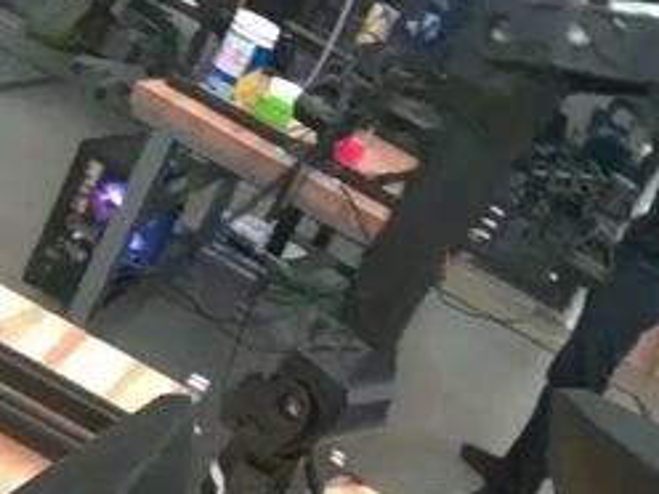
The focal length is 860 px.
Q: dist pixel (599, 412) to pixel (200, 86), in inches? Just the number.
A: 82.5
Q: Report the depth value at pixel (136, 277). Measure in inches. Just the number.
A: 104.5
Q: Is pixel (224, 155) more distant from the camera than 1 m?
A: Yep
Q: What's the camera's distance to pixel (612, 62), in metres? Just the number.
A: 0.457
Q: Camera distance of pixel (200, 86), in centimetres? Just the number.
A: 212.1
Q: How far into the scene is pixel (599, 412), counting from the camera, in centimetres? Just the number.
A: 9.7
